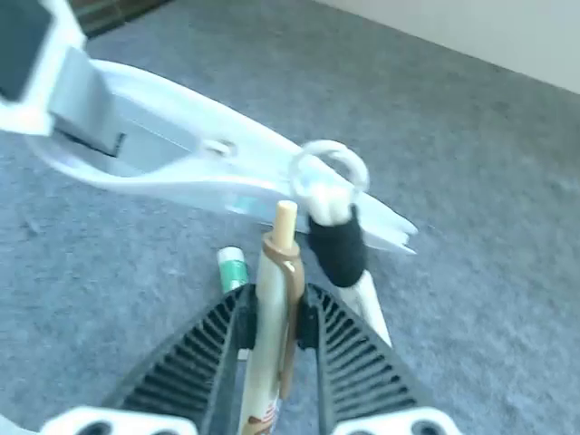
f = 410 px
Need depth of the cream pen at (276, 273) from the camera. 12.2cm
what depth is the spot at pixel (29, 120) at 12.4cm
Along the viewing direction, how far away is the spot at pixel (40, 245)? 36.0cm
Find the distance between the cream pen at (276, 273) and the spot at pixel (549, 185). 30.8cm
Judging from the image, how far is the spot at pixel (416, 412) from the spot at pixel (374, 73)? 43.7cm
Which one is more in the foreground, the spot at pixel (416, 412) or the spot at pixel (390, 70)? the spot at pixel (416, 412)
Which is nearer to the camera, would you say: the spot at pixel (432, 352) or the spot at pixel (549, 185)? the spot at pixel (432, 352)
